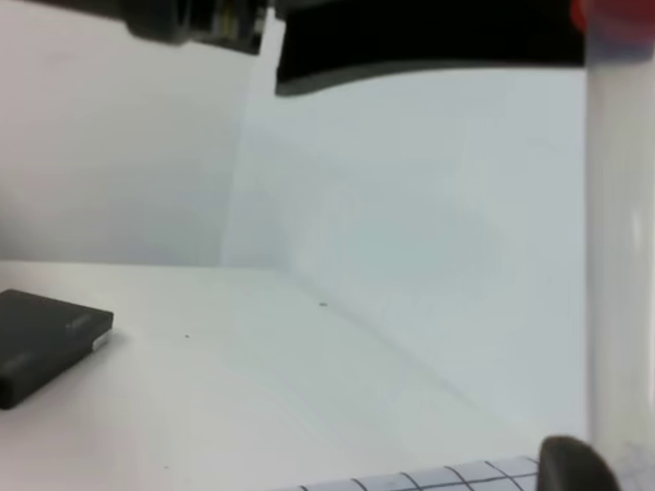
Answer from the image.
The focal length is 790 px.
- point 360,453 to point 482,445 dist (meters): 0.127
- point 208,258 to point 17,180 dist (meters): 0.331
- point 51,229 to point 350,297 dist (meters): 0.438
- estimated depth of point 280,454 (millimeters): 633
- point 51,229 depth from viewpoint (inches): 44.4
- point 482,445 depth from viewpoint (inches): 28.2
